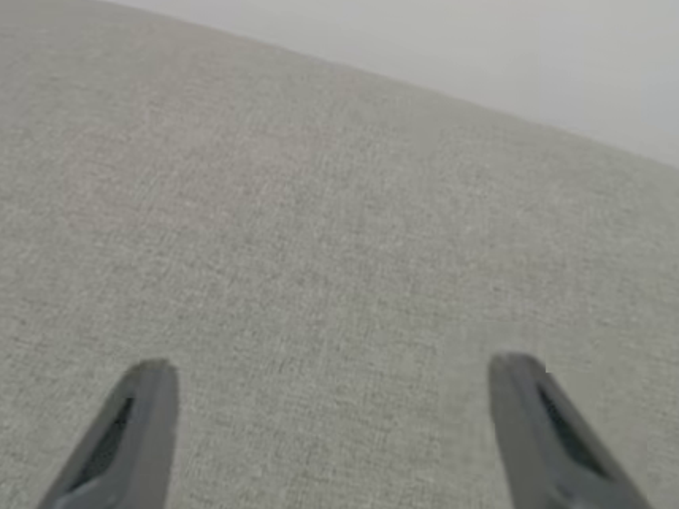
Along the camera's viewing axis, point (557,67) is 60 cm out.
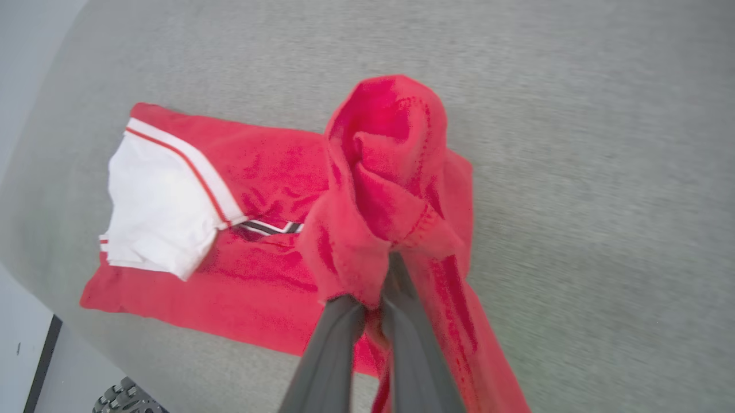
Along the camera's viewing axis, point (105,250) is 24 cm out.
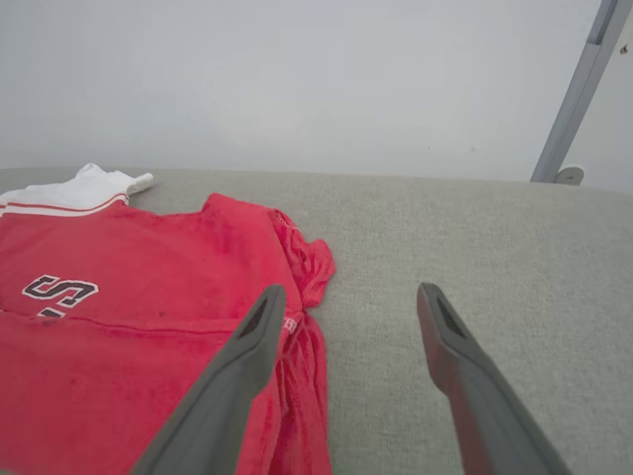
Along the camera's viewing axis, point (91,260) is 30 cm out.
